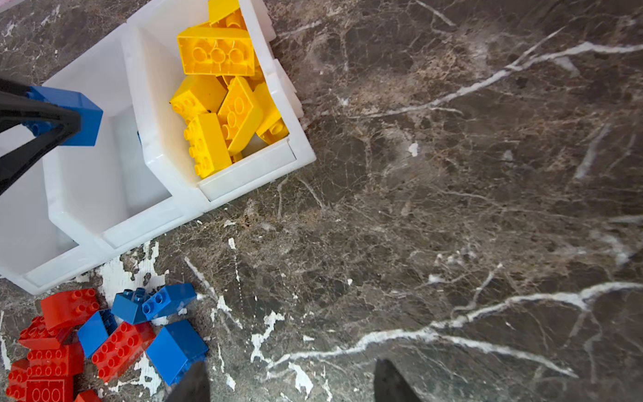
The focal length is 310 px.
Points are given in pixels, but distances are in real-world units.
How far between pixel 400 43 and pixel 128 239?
315 millimetres

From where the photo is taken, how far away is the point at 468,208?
261 millimetres

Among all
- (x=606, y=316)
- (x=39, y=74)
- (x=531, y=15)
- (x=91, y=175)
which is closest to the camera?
(x=606, y=316)

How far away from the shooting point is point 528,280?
245 mm

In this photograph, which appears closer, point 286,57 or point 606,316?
point 606,316

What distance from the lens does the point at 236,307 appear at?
0.295 metres

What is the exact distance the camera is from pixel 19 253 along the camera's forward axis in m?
0.314

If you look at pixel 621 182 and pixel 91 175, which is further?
pixel 91 175

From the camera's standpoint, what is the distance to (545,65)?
26.3cm

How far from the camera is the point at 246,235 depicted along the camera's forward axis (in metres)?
0.303

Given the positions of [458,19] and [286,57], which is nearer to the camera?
[458,19]

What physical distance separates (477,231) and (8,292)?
1.869ft

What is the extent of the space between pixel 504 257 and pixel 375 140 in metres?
0.131

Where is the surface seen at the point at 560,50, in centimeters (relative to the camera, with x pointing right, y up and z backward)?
(18.2, 10.8, -26.2)

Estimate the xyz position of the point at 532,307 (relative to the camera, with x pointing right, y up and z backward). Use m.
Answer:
(0.150, -0.072, -0.241)

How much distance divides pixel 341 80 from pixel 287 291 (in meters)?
0.192

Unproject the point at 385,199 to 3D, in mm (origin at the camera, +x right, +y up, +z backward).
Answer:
(54, 1, -277)

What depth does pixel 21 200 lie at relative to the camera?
0.334 metres

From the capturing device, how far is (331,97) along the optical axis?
302 mm

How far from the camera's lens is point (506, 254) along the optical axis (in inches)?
9.85

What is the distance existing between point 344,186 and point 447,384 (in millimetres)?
165

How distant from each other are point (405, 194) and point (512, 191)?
7.7 cm

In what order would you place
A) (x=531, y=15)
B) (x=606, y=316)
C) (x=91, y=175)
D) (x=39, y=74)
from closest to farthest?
(x=606, y=316) < (x=531, y=15) < (x=91, y=175) < (x=39, y=74)
